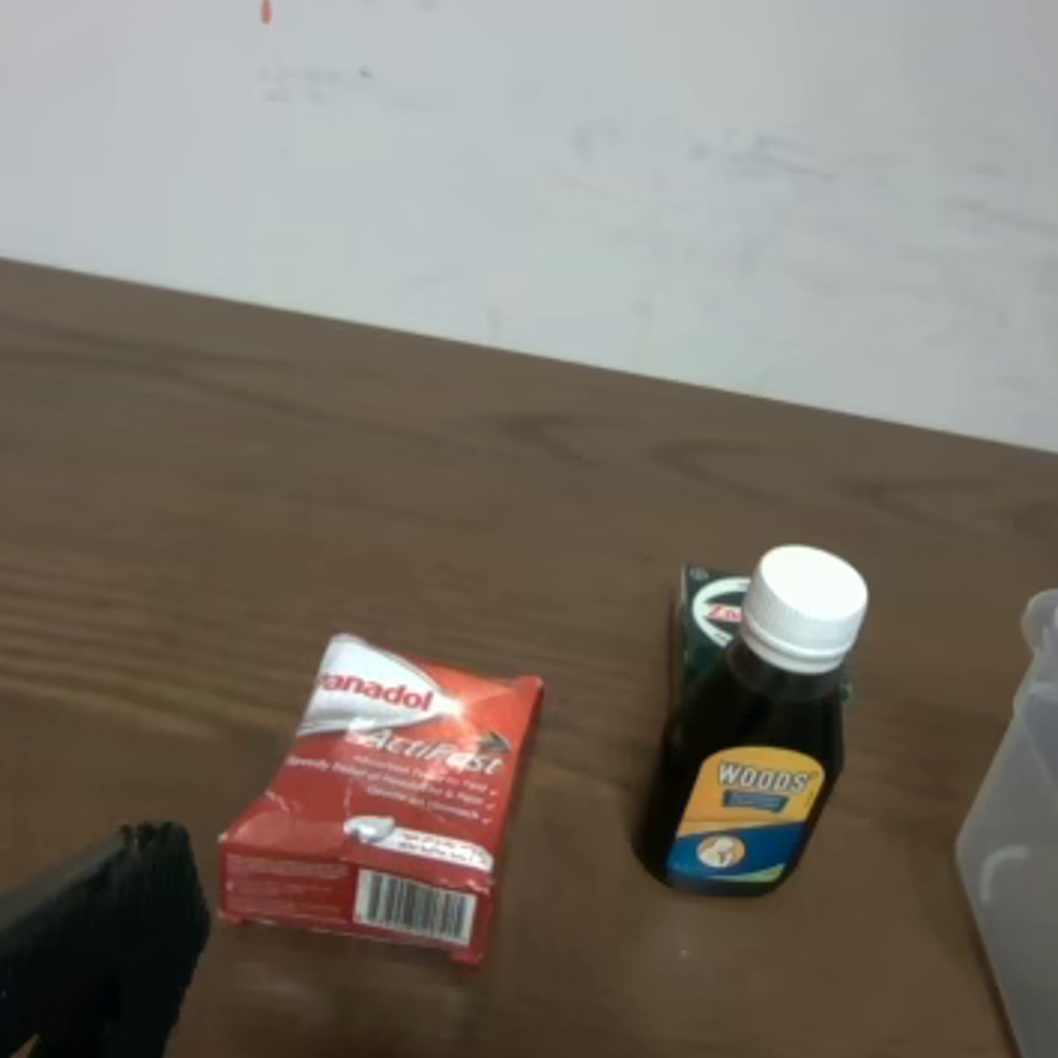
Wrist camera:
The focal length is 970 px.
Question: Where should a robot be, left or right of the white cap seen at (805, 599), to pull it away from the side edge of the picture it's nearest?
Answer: Left

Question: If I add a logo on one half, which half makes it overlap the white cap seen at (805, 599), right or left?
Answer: Right

